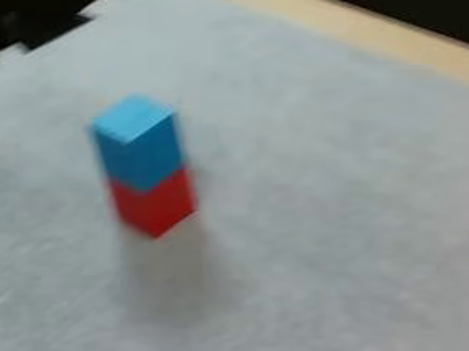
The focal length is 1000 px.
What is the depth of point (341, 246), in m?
0.61
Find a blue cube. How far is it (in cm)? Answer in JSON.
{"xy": [135, 134], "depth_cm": 59.7}
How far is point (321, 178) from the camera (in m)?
0.66
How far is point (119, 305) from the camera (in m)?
0.59
